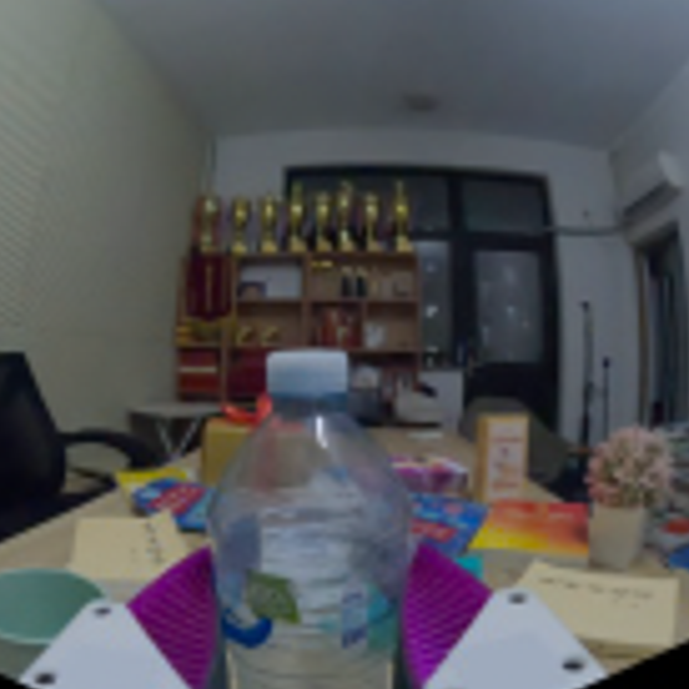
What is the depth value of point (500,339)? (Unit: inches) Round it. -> The depth is 136 in.
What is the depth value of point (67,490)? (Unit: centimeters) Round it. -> Approximately 147 cm.
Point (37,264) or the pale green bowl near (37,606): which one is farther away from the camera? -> Point (37,264) lies farther out.
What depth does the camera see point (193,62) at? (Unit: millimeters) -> It's 2545 mm away.
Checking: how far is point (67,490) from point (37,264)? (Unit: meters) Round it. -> Just about 1.08 m.
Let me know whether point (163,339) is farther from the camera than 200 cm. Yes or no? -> Yes
